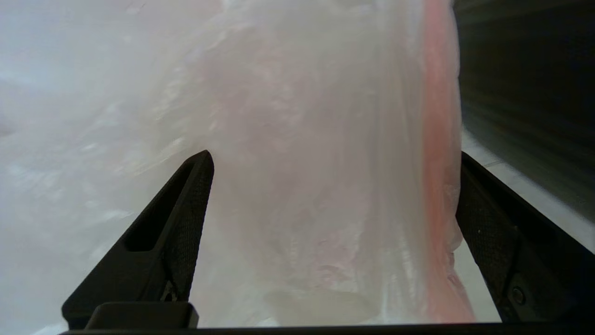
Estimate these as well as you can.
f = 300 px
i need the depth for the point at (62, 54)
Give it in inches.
7.5 inches.

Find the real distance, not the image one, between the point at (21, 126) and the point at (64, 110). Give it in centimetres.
3.3 centimetres.

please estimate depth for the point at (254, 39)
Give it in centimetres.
18.1 centimetres.

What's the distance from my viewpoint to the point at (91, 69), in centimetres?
19.7 centimetres.

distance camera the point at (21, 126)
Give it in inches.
8.2 inches.

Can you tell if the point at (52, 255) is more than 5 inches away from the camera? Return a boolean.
True

